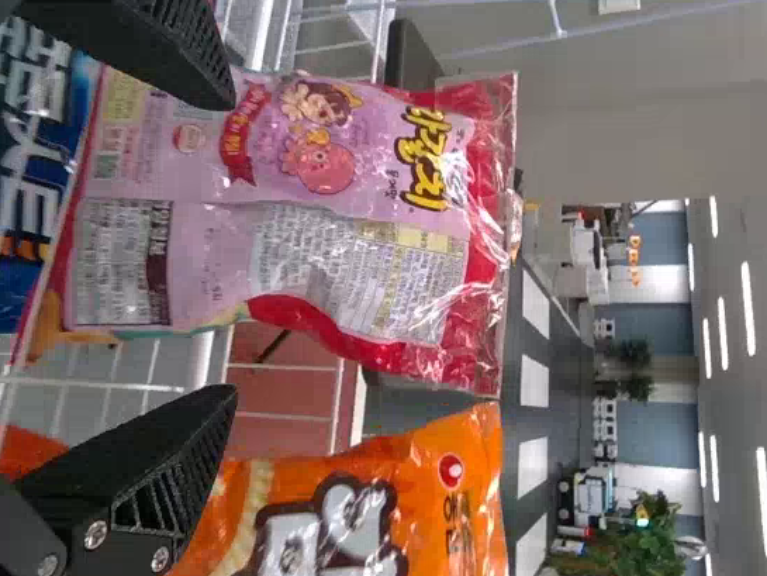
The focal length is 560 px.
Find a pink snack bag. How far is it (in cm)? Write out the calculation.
Pixel: (210, 165)
Endpoints: (76, 182), (517, 239)
Size in pixels = sqrt((517 - 76)^2 + (239 - 182)^2) = 445 px
Real size: about 20.9 cm
Depth = focal length * real size / size in pixels = 560 * 20.9 / 445 = 26.3 cm
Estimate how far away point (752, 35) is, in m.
1.429
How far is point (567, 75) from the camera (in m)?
1.588
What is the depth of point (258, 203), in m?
0.245
